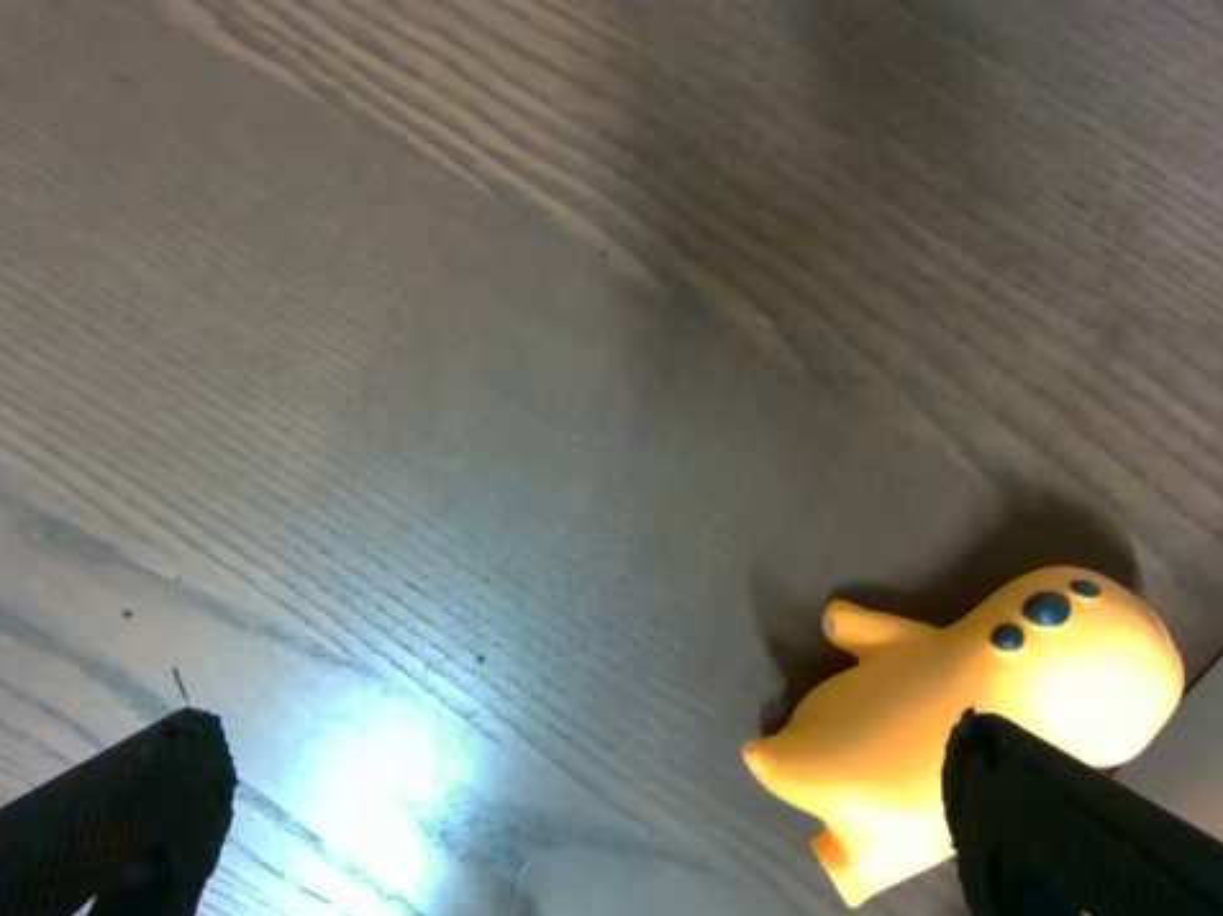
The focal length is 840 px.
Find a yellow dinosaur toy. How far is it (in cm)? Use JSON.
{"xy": [1060, 658], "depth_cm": 25.7}
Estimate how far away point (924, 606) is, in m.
0.317
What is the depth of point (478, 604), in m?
0.319
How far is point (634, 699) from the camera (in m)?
0.319
